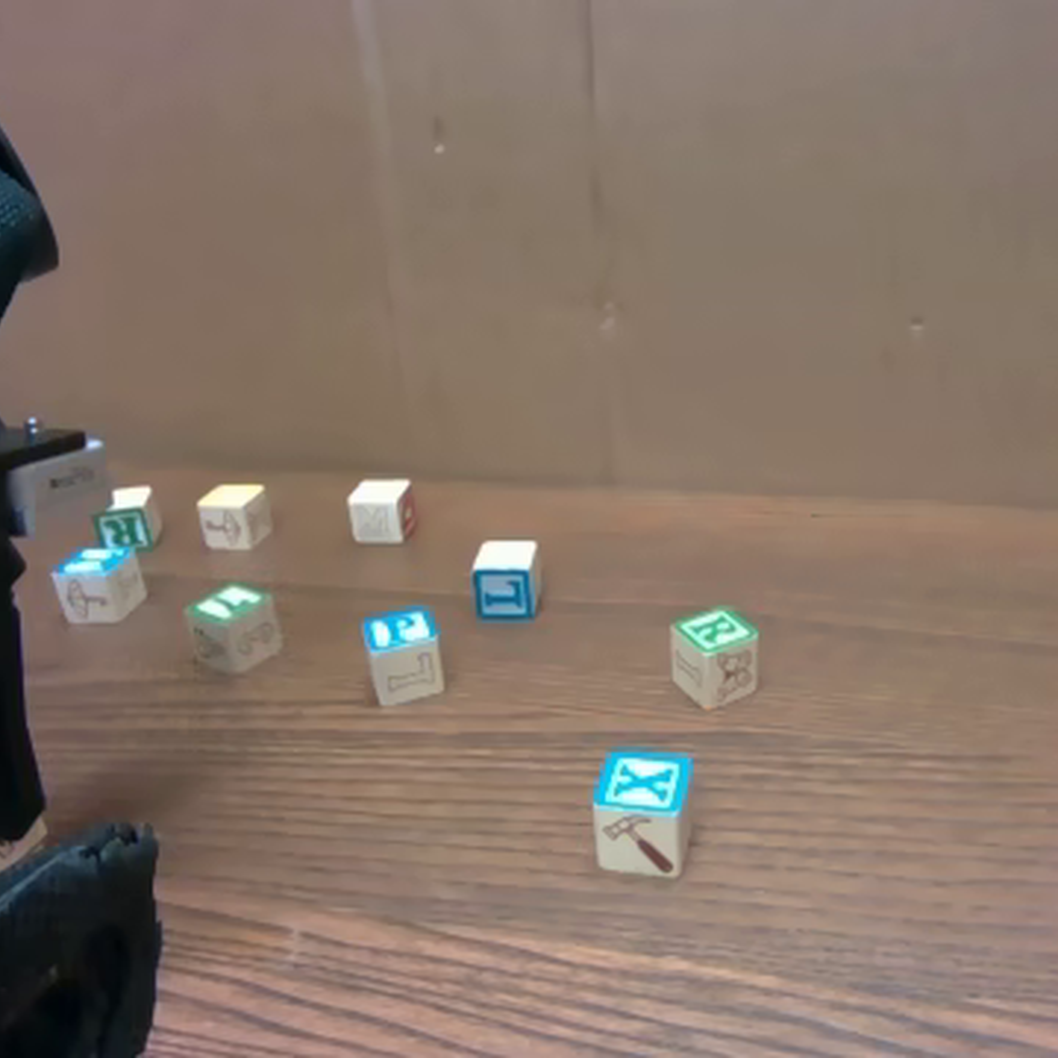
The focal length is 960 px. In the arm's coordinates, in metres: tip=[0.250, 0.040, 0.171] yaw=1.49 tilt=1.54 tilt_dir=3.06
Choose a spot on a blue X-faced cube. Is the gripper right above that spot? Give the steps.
Blue X-faced cube: at (645, 809)
Spot straight below the gripper: below the picture
Error right in the picture ≈ -0.009 m
Error up in the picture ≈ 0.177 m
Picture right, in the arm's axes = (cos(yaw), sin(yaw)) = (cos(1.49), sin(1.49)) = (0.081, 0.997)
Picture up, in the arm's axes = (-sin(yaw), cos(yaw)) = (-0.997, 0.081)
Move = error right × picture right + error up × picture up = -0.009 × (0.081, 0.997) + 0.177 × (-0.997, 0.081) = (-0.177, 0.005) m
Goal = tip + move = (0.250, 0.040) + (-0.177, 0.005) = (0.073, 0.045) m
Distance to move = √((-0.177)² + 0.005²) = 0.177 m
Lined up (within 0.02 m)? 0.177 ≥ 0.02, so no
